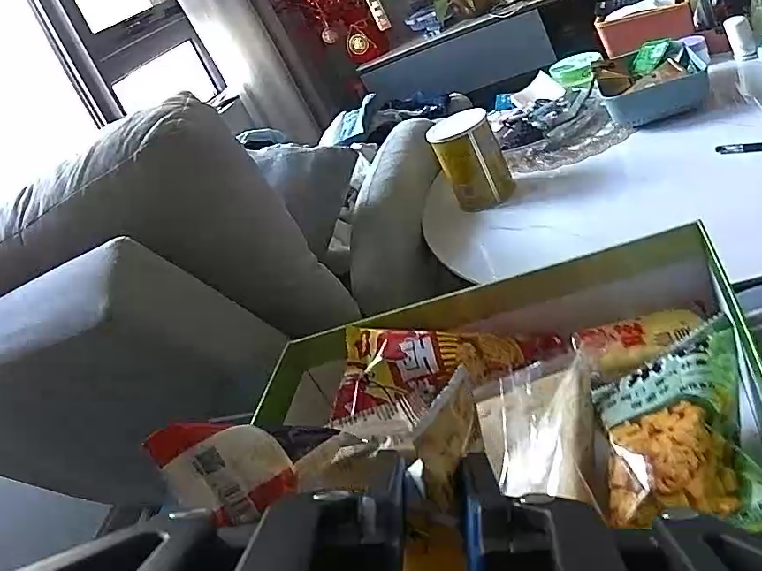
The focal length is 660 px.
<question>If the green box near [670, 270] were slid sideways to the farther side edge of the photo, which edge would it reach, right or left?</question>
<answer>left</answer>
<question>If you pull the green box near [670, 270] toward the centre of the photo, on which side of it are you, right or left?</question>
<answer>left</answer>
